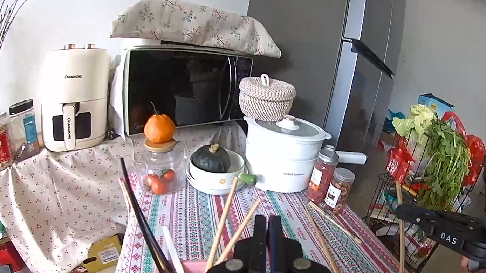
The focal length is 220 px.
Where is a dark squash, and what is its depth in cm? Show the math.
Position in the image: (211, 158)
Endpoints: (190, 158), (230, 158)
Span in the image = 230 - 190 = 40 px
True span ≈ 10.4 cm
Distance from the camera = focal length · true span / span in the image = 220 · 10.4 / 40 = 57.2 cm
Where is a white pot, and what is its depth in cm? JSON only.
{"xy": [281, 151], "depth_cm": 54.7}
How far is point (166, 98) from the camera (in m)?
0.559
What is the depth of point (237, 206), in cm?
53.4
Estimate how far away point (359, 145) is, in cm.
104.7
